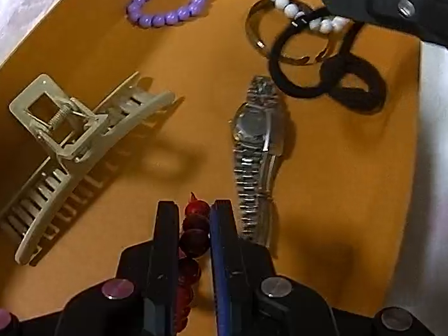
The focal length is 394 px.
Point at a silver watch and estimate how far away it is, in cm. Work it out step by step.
Position in the image: (256, 146)
Edge pixels: (232, 156), (280, 163)
Span in pixels = sqrt((280 - 232)^2 + (163 - 156)^2) = 49 px
Actual span ≈ 2.7 cm
Depth = focal length * actual span / span in pixels = 394 * 2.7 / 49 = 21.7 cm
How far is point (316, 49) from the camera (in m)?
0.26
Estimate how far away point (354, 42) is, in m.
0.27
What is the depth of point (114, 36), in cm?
26.8
